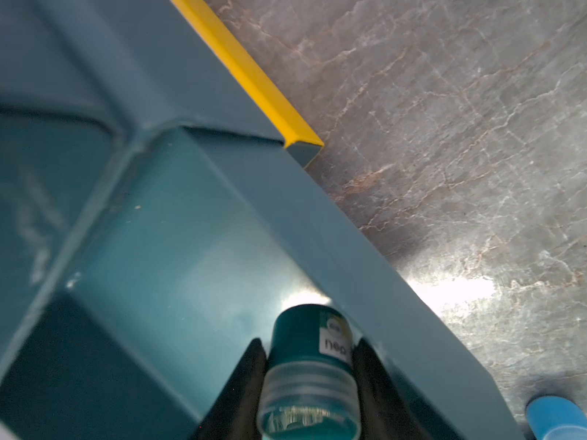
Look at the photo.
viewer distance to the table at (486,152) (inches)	6
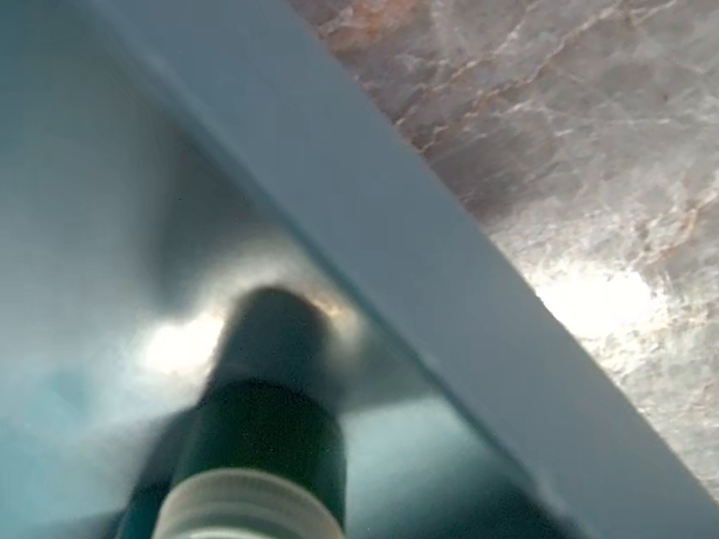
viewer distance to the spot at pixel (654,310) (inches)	8
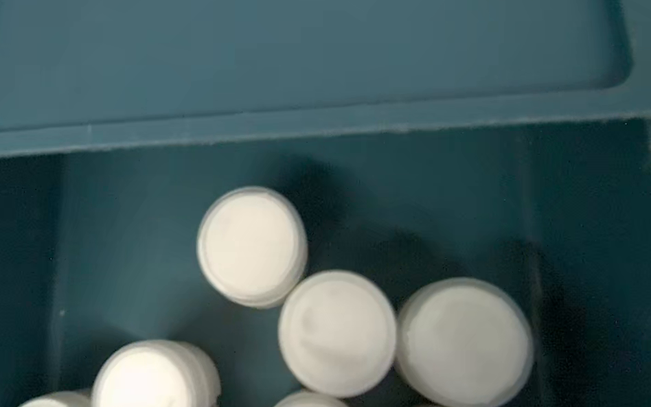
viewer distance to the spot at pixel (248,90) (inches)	4
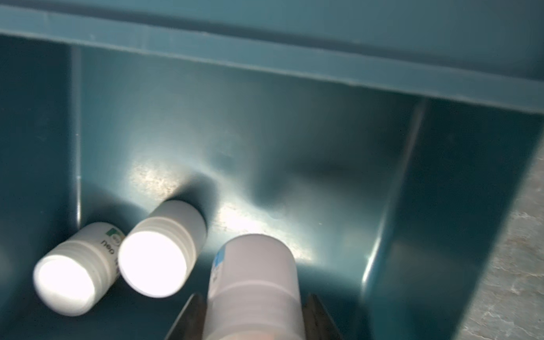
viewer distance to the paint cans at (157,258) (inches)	5
